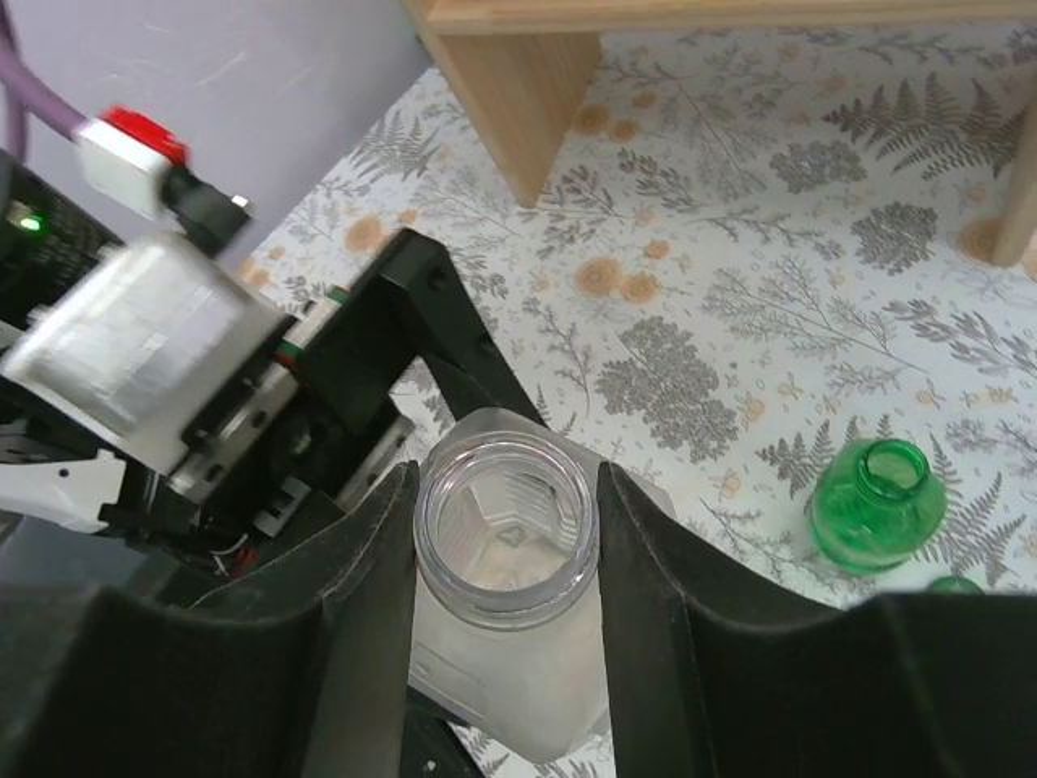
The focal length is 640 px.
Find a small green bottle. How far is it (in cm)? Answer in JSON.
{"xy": [877, 503], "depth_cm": 28.9}
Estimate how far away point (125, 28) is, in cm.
57.3
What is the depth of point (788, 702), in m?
0.052
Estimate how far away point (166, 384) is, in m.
0.161
